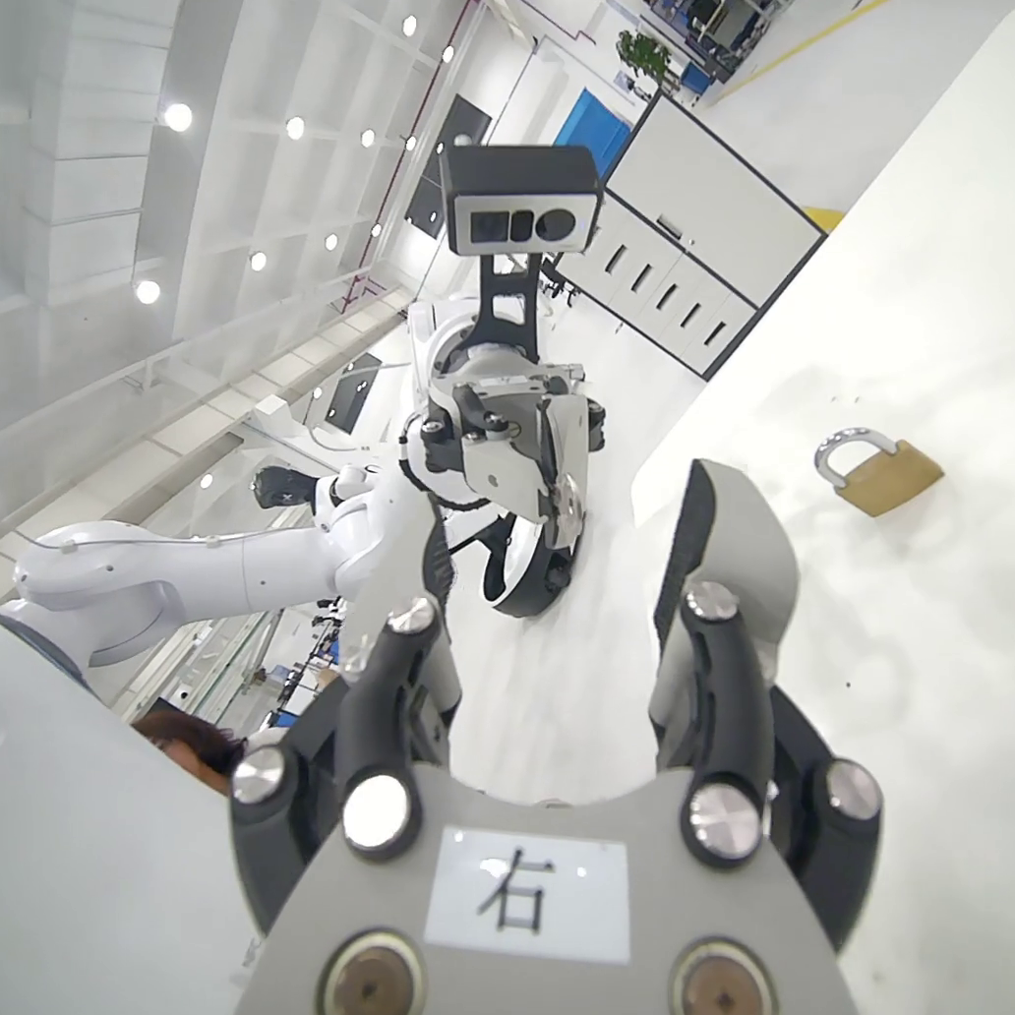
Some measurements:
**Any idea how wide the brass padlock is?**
42 mm.

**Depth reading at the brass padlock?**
253 mm.

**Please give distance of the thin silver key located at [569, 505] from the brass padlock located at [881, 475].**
192 mm.

